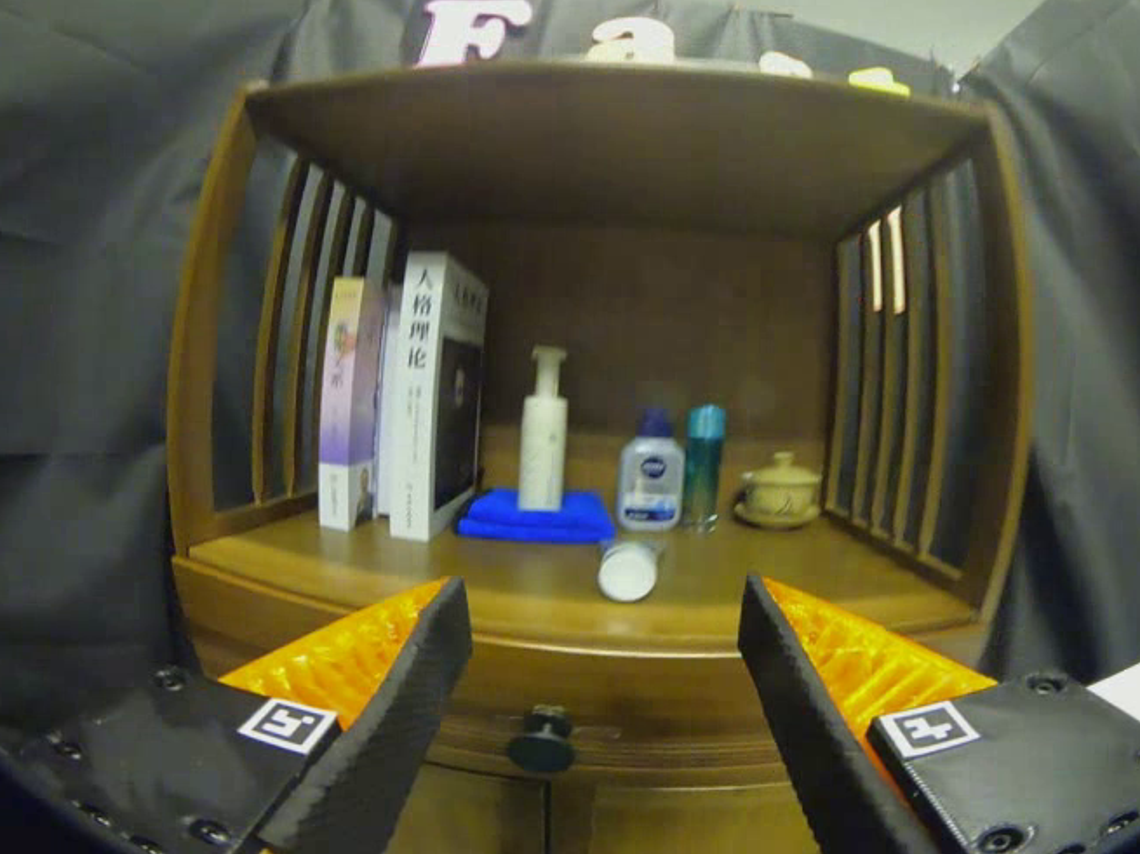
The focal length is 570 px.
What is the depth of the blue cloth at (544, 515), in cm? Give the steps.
Real span ~ 12.5 cm
Endpoints: (466, 513), (608, 518)
Apparent span = sqrt((608 - 466)**2 + (518 - 513)**2) = 142 px
Distance from the camera = focal length * real span / apparent span = 570 * 12.5 / 142 = 50.2 cm
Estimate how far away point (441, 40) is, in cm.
112.5
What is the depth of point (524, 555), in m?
0.42
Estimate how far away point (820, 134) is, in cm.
37.5
